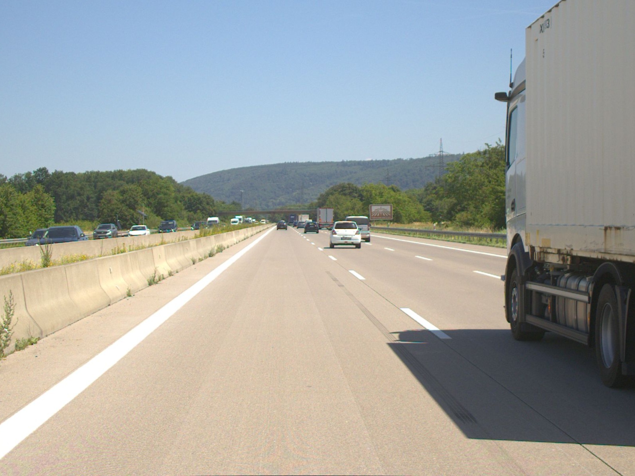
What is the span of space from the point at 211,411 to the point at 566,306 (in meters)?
5.66

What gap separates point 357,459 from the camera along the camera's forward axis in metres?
8.71

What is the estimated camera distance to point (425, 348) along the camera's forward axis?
53.2 ft

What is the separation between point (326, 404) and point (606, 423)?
7.59 feet

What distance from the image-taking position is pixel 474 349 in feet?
52.8

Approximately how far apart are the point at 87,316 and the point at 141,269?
893 cm

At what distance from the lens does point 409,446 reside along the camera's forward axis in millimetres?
9231

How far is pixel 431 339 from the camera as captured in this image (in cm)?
1744

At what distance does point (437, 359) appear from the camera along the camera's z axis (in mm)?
14869

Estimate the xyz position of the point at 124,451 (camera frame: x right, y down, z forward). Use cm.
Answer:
(-125, 138, 884)

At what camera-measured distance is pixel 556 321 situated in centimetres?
1521

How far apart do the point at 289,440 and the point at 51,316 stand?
29.3 feet

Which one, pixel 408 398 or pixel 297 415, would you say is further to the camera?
pixel 408 398

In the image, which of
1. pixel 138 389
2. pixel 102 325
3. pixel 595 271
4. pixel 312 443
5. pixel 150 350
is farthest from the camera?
pixel 102 325

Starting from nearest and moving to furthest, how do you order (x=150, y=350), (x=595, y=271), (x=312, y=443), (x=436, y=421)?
(x=312, y=443), (x=436, y=421), (x=595, y=271), (x=150, y=350)

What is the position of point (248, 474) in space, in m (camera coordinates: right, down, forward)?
(-0.41, 1.41, 8.16)

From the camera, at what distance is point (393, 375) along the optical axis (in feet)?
43.6

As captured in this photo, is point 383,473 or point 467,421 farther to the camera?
point 467,421

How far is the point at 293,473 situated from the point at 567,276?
7.57 meters

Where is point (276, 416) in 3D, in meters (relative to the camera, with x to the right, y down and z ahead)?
(-0.32, 1.36, 10.45)

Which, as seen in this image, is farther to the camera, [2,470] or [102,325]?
[102,325]

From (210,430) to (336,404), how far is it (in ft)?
5.63

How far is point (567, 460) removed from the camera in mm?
8669
